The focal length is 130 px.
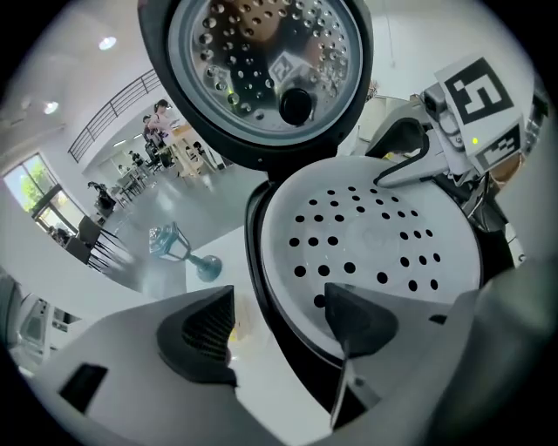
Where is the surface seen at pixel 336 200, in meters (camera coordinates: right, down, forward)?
(0.081, -0.030, 0.174)

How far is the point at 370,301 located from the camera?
2.02 inches

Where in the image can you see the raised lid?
(261, 77)

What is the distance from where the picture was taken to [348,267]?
123mm

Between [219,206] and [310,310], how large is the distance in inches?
61.86

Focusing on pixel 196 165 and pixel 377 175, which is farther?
pixel 196 165

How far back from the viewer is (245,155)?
0.140m

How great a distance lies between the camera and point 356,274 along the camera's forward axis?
11.9 centimetres

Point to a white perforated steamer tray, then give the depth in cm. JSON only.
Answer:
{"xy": [375, 234], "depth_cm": 13.3}

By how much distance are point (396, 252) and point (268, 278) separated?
0.142 m

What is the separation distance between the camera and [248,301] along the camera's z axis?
259 mm

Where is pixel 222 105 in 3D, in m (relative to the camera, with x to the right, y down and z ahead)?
(-0.056, -0.116, 0.099)

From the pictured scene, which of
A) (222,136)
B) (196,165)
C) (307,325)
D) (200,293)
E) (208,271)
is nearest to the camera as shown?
(200,293)

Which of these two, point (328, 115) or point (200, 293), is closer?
point (200, 293)

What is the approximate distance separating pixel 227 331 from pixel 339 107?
28.0 centimetres

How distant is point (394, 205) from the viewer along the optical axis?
5.15 inches

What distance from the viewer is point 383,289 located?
0.108 metres

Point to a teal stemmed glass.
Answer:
(173, 244)

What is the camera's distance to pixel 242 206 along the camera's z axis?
136.3 centimetres

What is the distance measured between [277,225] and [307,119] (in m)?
0.149
